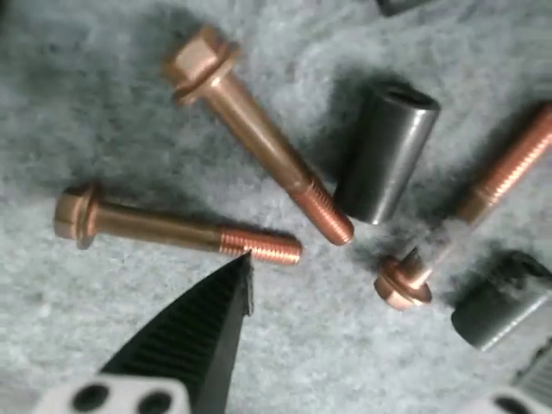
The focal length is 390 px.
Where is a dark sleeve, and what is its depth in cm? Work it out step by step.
Location: (385, 153)
Endpoints: (353, 218), (410, 89)
Span in pixels = sqrt((410 - 353)^2 + (218 - 89)^2) = 141 px
Actual span ≈ 3.6 cm
Distance from the camera = focal length * actual span / span in pixels = 390 * 3.6 / 141 = 10.0 cm
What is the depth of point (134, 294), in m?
0.148
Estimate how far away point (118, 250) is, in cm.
13.6
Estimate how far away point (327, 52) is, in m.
0.095
